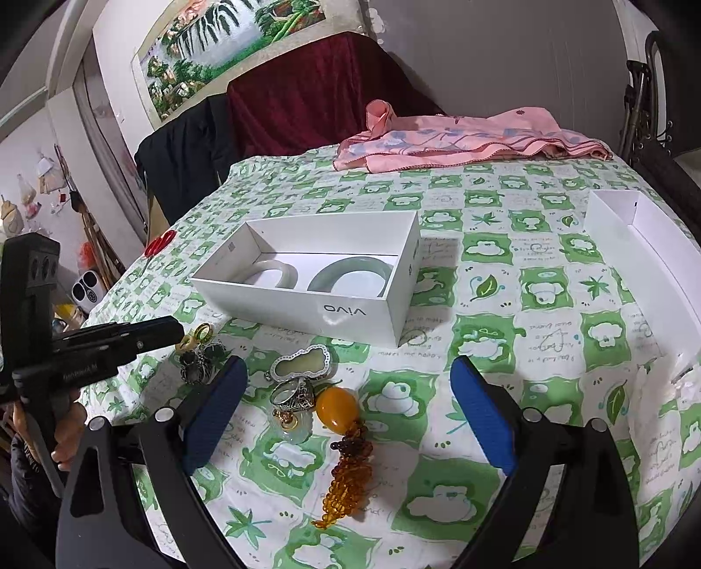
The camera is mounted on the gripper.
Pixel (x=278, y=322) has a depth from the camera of 20 cm.
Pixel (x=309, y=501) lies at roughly 11 cm from the camera.
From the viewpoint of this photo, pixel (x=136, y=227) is 199 cm away.
